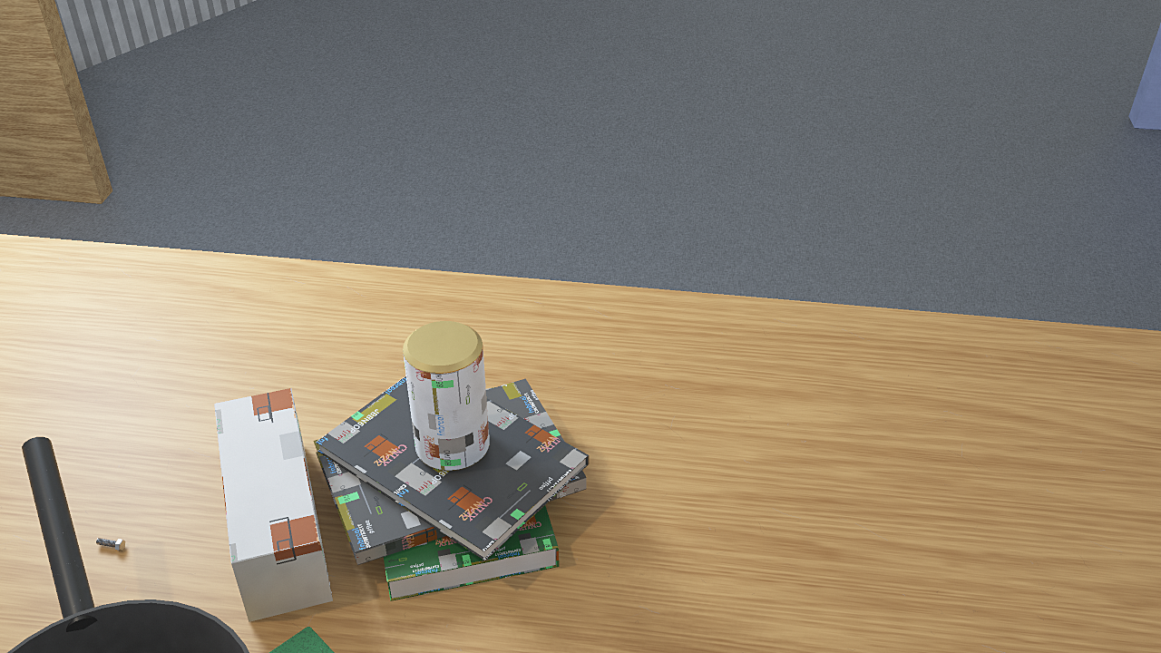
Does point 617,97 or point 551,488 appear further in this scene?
point 617,97

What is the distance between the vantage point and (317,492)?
1.041 m

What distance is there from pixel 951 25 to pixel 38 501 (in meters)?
3.752

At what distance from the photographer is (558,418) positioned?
111.8 cm

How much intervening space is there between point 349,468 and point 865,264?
6.866ft

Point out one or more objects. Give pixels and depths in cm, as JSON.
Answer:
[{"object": "box", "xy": [270, 506], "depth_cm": 92.7}, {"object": "book", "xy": [462, 495], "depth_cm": 96.6}]

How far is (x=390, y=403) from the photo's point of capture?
3.465 ft

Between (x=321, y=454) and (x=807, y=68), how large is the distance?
3.023 metres

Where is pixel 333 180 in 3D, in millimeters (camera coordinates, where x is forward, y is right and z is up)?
(3166, -694, 409)

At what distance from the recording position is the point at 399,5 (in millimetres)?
4101

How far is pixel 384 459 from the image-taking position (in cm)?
99.9

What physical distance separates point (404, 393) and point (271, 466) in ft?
0.504

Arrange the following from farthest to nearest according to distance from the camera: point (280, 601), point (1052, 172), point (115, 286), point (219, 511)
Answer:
1. point (1052, 172)
2. point (115, 286)
3. point (219, 511)
4. point (280, 601)

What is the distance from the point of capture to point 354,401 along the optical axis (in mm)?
1137

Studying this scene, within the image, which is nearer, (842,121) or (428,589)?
(428,589)

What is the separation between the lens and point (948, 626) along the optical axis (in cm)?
92.7

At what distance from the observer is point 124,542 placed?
0.989 metres

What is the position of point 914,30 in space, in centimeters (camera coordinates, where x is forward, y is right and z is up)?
(394.1, 116.9, 103.5)
